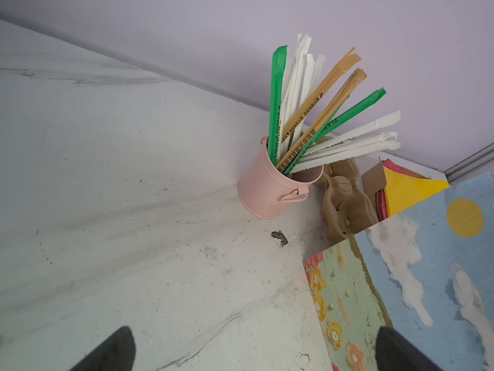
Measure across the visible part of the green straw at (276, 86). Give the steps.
True size ≈ 12.2 cm
Endpoints: (270, 158), (280, 47)
Size in pixels = √((280 − 270)² + (158 − 47)²) = 111 px
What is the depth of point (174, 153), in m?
0.397
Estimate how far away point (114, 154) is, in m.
0.357
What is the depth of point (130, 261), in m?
0.308
